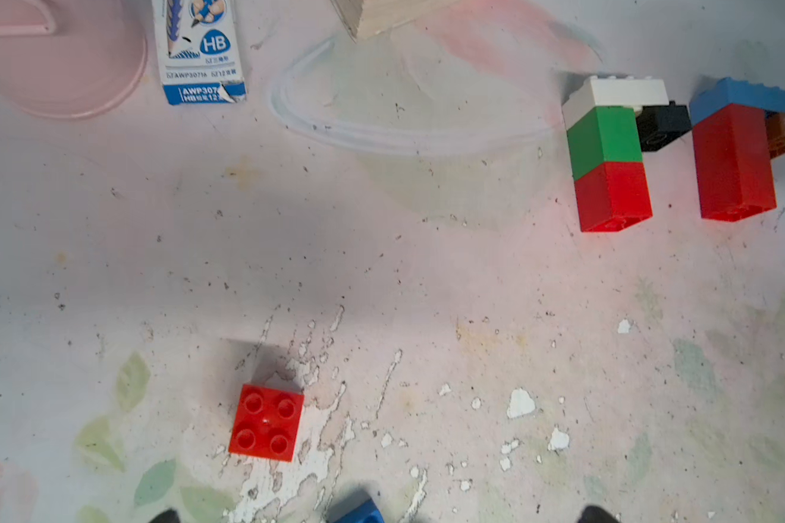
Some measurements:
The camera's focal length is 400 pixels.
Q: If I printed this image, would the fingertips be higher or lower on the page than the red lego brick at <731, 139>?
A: lower
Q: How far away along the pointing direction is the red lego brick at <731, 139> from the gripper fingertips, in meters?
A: 0.258
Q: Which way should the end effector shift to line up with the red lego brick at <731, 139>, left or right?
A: right
